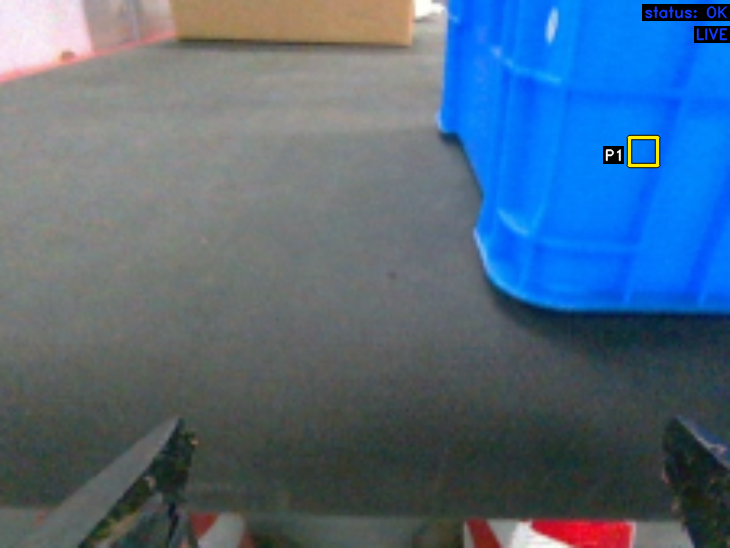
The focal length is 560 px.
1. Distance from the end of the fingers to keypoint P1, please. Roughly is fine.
Roughly 0.15 metres.
